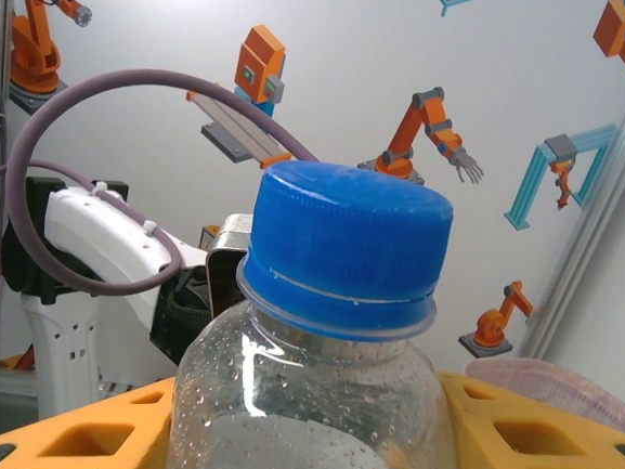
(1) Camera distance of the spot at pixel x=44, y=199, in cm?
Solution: 37.6 cm
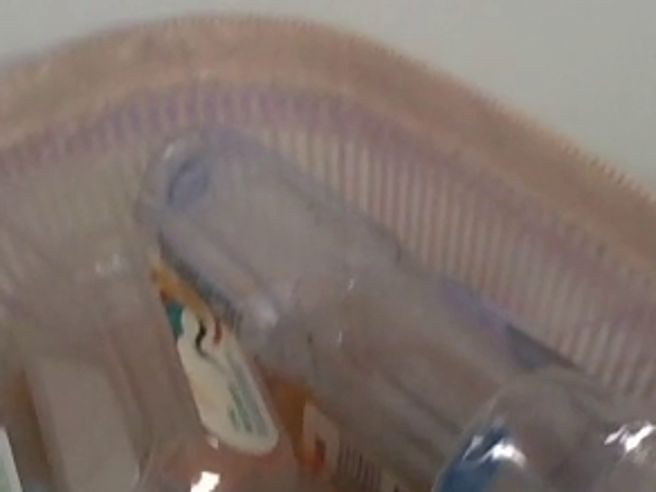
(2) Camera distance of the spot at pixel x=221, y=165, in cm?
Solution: 29.8 cm
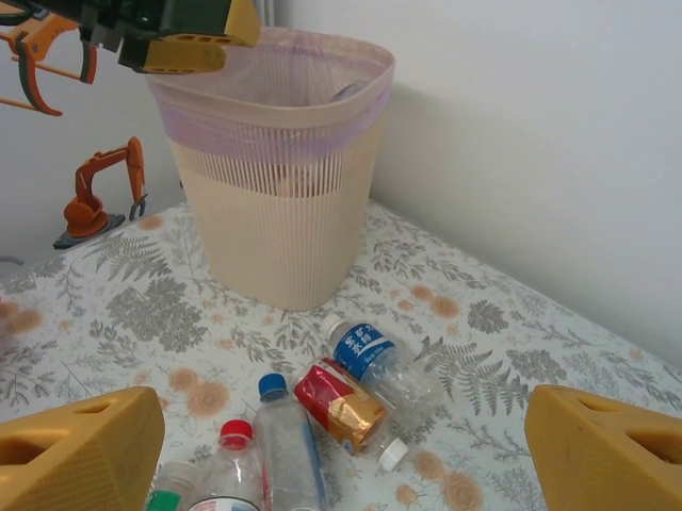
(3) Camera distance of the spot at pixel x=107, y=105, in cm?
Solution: 66.8 cm
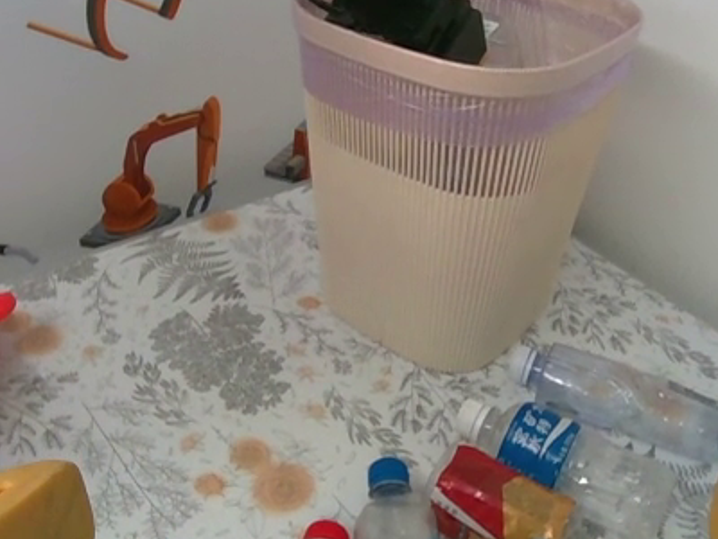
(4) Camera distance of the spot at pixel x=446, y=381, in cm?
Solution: 64.0 cm
